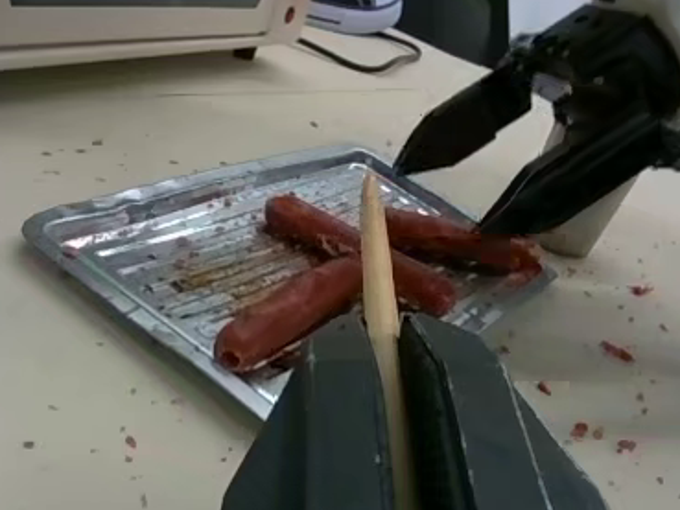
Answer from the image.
From the camera's viewpoint, the closer of the spot at 281,455 and the spot at 249,275 is the spot at 281,455.
The distance from the camera to the spot at 133,181 exceeds that to the spot at 225,273 by 5.3 centimeters.
From the lens, the spot at 527,428 is about 7.0 centimeters away.
The depth of the spot at 174,220 is 31.2 centimeters.
The camera is separated from the spot at 52,455 by 19.1 centimeters.
The direct distance between the spot at 281,455 and the spot at 225,273 works out to 22.6 centimeters.
